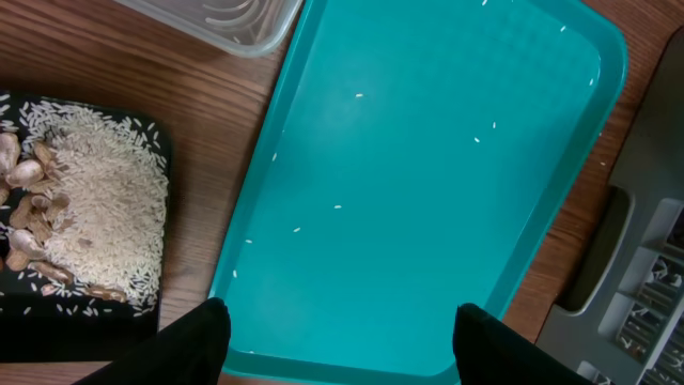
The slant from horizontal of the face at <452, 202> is 0°.
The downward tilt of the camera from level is 68°.
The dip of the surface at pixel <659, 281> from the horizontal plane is 85°.
